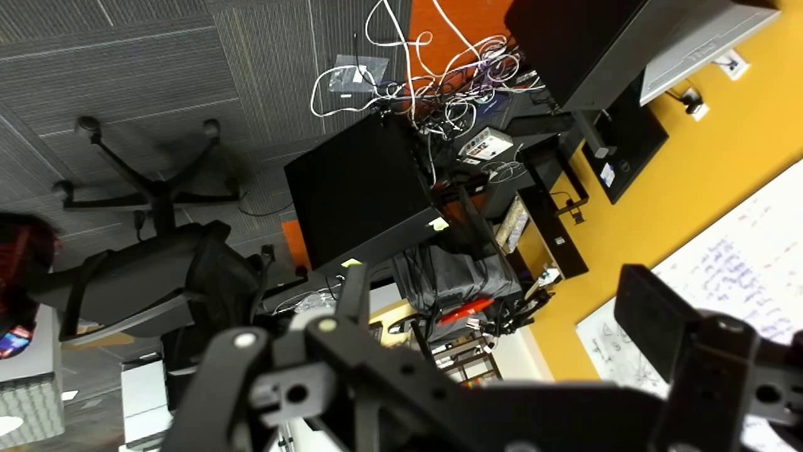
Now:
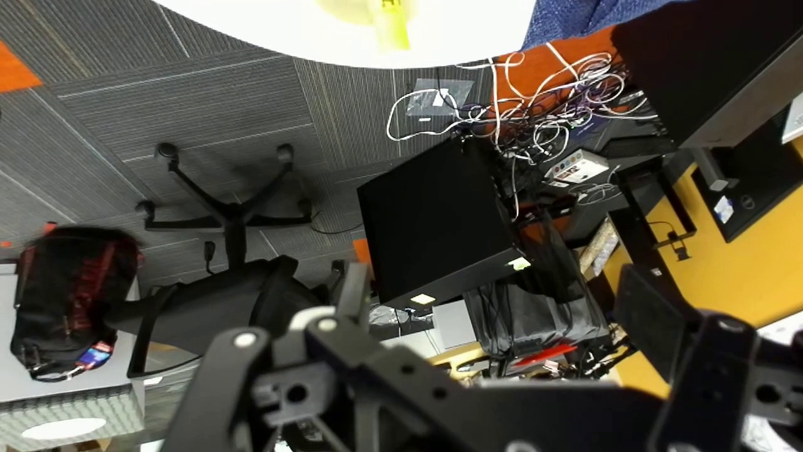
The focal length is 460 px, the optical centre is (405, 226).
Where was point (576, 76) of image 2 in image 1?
[478, 56]
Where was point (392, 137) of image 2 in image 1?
[316, 113]
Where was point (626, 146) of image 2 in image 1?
[526, 125]
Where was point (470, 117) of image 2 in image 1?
[388, 93]
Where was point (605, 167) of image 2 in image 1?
[510, 143]
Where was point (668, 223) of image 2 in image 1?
[566, 193]
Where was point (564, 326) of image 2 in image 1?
[481, 279]
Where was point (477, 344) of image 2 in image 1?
[405, 301]
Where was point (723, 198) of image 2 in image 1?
[606, 165]
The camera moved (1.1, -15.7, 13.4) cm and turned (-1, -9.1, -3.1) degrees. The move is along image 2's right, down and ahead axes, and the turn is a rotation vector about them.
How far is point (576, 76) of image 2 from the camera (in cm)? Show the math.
In image 1: (478, 56)
Lens distortion: small
Corrected for the turn = (478, 56) rotated by (1, 9.1, 3.1) degrees = (566, 46)
Shift in y = 46 - 76 = -30 px
Pixels from centre = 46 - 226 = -180 px
Depth = (focal length * move down - pixels from centre * move ahead) / shift = (460 * (-15.7) - (-180) * 13.4) / (-30) = (-7222 - (-2412)) / (-30) = -4810 / (-30) = 160.3 cm
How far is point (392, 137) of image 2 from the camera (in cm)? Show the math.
In image 1: (316, 113)
Lens distortion: small
Corrected for the turn = (316, 113) rotated by (1, 9.1, 3.1) degrees = (396, 104)
Shift in y = 104 - 137 = -33 px
Pixels from centre = 104 - 226 = -122 px
Depth = (focal length * move down - pixels from centre * move ahead) / shift = (460 * (-15.7) - (-122) * 13.4) / (-33) = (-7222 - (-1634.8)) / (-33) = -5587.2 / (-33) = 169.3 cm
